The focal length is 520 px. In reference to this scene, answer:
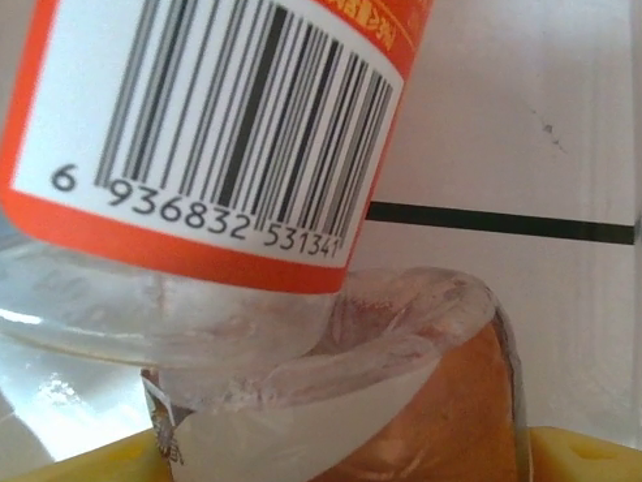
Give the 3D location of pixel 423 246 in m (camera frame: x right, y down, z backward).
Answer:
(0.021, 0.001, -0.106)

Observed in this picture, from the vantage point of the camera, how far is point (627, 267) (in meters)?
0.103

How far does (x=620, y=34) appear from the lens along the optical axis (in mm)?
97

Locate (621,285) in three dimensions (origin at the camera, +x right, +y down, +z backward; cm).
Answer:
(6.3, 0.9, -10.4)

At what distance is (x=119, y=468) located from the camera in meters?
0.074

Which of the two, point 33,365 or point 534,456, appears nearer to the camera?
point 534,456

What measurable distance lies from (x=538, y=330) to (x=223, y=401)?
75 millimetres

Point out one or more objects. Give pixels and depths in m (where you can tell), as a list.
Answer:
- brown bottle [362,467]: 0.054 m
- small clear brown-labelled plastic bottle [362,401]
- orange-labelled bottle [219,89]

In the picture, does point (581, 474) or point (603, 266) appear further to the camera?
point (603, 266)

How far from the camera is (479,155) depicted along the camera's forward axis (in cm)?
10.3

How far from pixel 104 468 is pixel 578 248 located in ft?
0.311

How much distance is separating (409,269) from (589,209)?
0.038 meters

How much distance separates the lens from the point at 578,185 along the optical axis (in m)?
0.102

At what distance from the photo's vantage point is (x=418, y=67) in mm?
101

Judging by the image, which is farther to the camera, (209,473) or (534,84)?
(534,84)

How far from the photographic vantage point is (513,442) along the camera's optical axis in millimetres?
66

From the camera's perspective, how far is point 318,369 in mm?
60

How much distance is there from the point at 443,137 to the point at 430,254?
0.078ft
